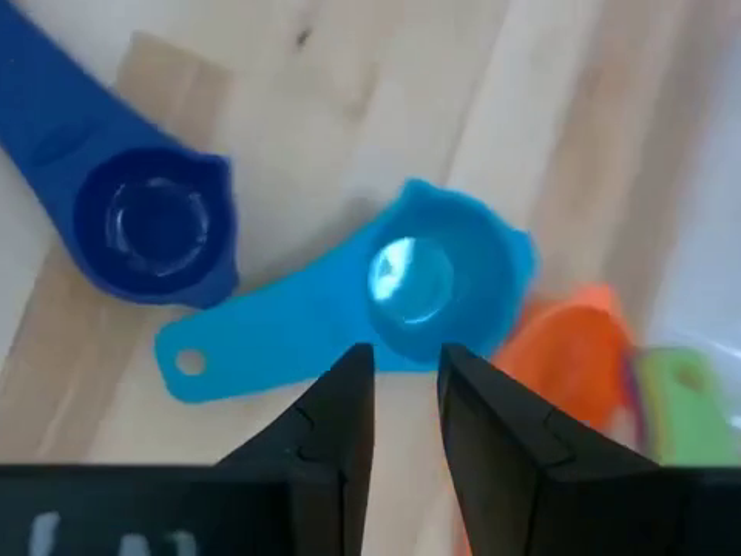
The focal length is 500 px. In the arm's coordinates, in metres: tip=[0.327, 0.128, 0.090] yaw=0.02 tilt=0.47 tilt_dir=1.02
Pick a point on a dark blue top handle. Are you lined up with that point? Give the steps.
Dark blue top handle: pixel (133, 193)
Spot straight below the gripper: (335, 338)
Error right in the picture ≈ -0.070 m
Error up in the picture ≈ 0.050 m
Picture right, in the arm's axes = (cos(yaw), sin(yaw)) = (cos(0.02), sin(0.02)) = (1.000, 0.020)
Picture up, in the arm's axes = (-sin(yaw), cos(yaw)) = (-0.020, 1.000)
Move = error right * picture right + error up * picture up = -0.070 * (1.000, 0.020) + 0.050 * (-0.020, 1.000) = (-0.071, 0.049) m
Goal = tip + move = (0.327, 0.128) + (-0.071, 0.049) = (0.256, 0.177) m
Distance to move = sqrt((-0.071)^2 + 0.049^2) = 0.086 m
Lined up (within 0.02 m)? 0.086 >= 0.02, so no
